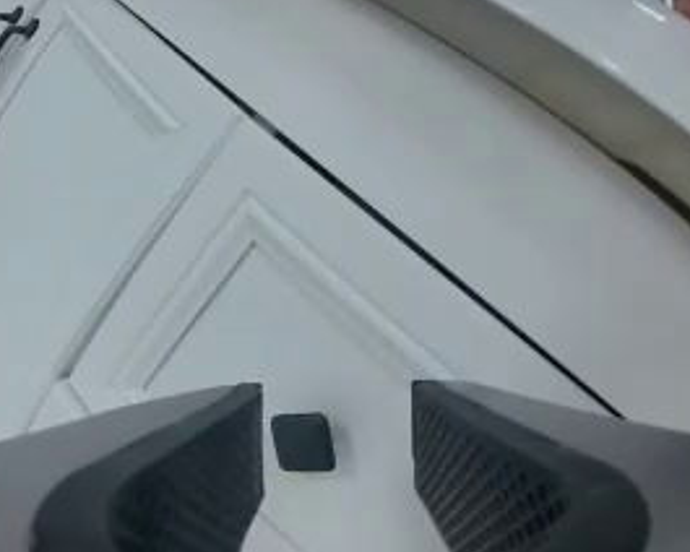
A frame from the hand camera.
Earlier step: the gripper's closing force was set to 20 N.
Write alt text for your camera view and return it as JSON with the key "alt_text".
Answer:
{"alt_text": "A gripper's two open fingers in front of white panelled cabinet doors with dark hardware."}
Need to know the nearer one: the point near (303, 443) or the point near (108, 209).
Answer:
The point near (303, 443).
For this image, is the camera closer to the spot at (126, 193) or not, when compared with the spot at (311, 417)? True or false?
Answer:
False.
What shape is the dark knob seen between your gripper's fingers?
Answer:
It is roughly square with rounded corners.
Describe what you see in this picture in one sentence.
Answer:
Two dark-tipped gripper fingers are open around a dark knob on a white panelled cabinet door, with a glossy white surface at the upper right.
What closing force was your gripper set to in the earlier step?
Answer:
The closing force was set to 20 N.
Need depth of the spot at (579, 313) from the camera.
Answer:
~17.4 cm.
